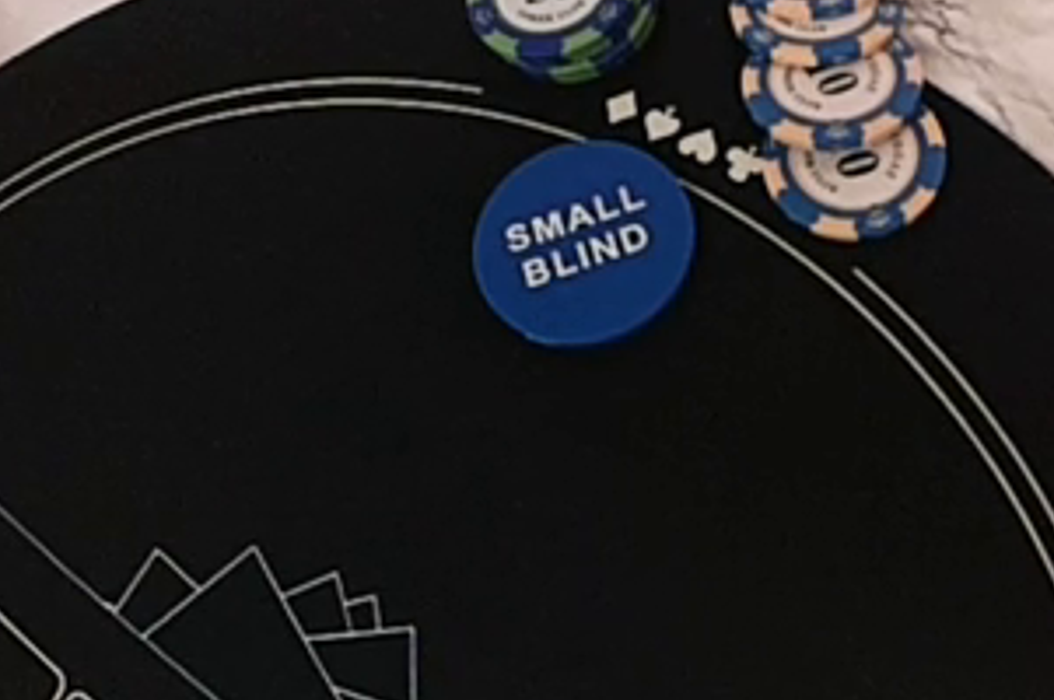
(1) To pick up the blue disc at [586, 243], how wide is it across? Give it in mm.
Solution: ~48 mm
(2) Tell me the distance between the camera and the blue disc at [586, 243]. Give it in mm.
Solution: ~258 mm
